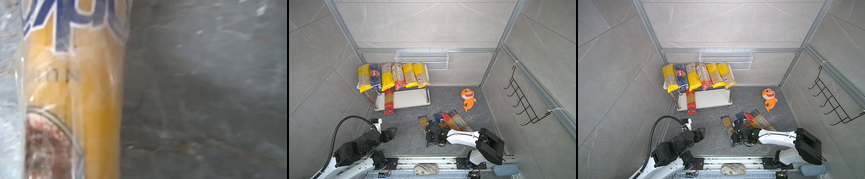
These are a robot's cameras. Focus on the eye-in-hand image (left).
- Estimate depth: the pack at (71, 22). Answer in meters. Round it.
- About 0.06 m.
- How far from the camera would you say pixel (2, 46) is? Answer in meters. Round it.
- About 0.12 m.
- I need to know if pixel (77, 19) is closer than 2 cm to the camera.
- No.
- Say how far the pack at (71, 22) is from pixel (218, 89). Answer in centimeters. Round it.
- About 8 cm.
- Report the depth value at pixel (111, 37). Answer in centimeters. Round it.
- About 7 cm.
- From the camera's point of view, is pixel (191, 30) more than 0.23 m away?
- No.
